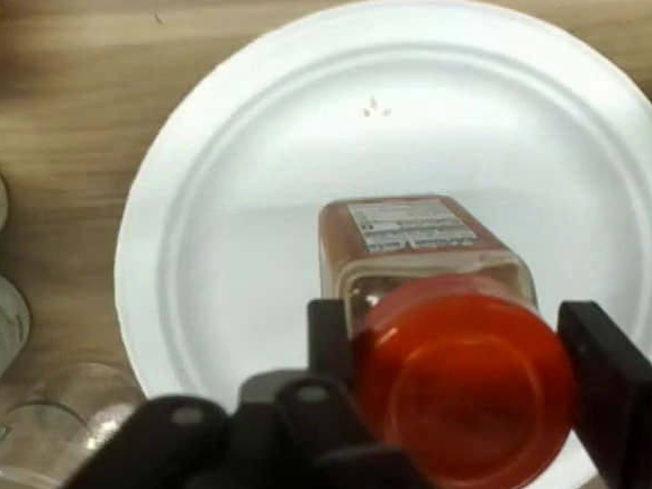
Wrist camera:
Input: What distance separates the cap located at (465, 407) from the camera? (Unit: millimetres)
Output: 151 millimetres.
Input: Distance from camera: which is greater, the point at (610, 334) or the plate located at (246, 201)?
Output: The plate located at (246, 201).
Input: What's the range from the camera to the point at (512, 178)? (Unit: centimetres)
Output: 31.2 centimetres.
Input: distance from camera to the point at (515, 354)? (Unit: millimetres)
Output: 150 millimetres.
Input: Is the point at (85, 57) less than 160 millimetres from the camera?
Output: No.
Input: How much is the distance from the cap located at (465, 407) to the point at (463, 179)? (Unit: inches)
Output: 6.8 inches.
